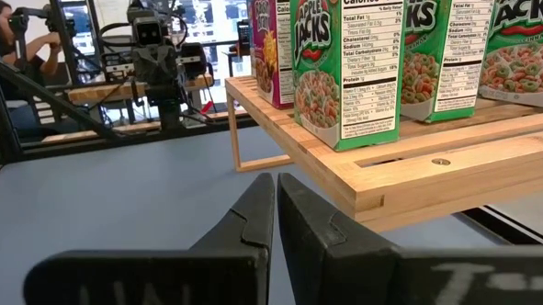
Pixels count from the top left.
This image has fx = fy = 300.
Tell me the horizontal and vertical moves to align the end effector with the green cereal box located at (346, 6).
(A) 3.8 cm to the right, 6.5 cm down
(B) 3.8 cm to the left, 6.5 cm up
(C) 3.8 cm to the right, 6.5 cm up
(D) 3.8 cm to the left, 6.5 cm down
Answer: C
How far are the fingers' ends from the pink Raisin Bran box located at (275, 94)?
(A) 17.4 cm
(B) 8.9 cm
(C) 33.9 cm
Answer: A
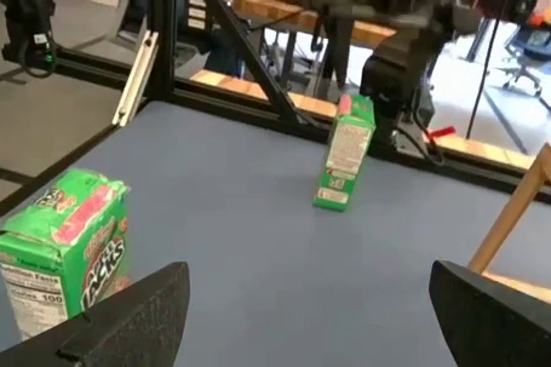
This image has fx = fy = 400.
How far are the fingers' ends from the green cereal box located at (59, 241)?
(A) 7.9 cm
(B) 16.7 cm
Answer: B
